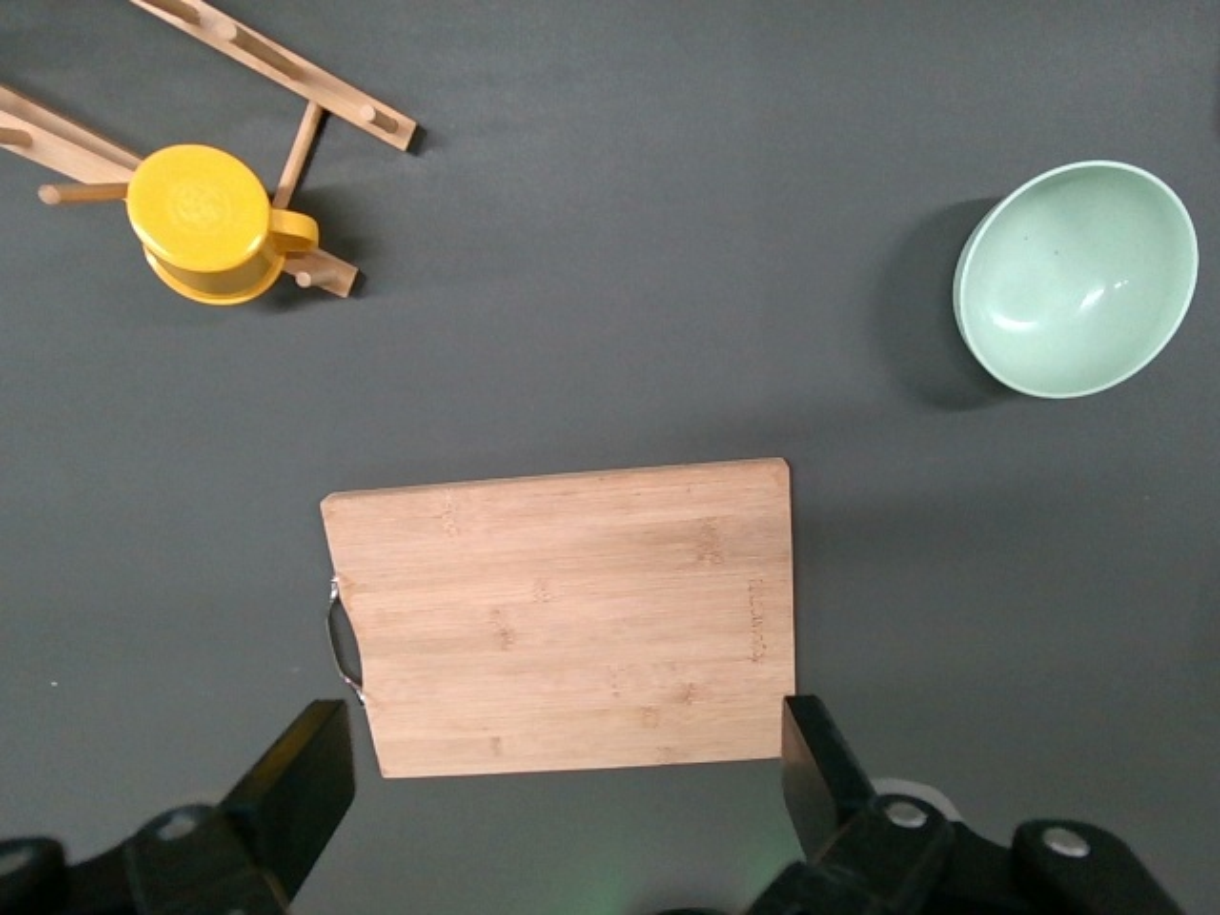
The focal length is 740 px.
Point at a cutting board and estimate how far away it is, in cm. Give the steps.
Location: (574, 620)
Edge pixels: (357, 638), (792, 606)
Size in the image = √((792 - 357)² + (638 - 606)²) = 436 px
Physical size ≈ 32.6 cm
Distance = focal length × physical size / size in the image = 740 × 32.6 / 436 = 55.3 cm
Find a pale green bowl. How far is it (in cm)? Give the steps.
Location: (1074, 284)
Edge pixels: (1010, 194), (1145, 362)
Size in the image = √((1145 - 1010)² + (362 - 194)²) = 216 px
Physical size ≈ 12.9 cm
Distance = focal length × physical size / size in the image = 740 × 12.9 / 216 = 44.2 cm
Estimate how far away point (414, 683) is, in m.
0.567
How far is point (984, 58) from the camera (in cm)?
44.3
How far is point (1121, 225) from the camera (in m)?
0.438
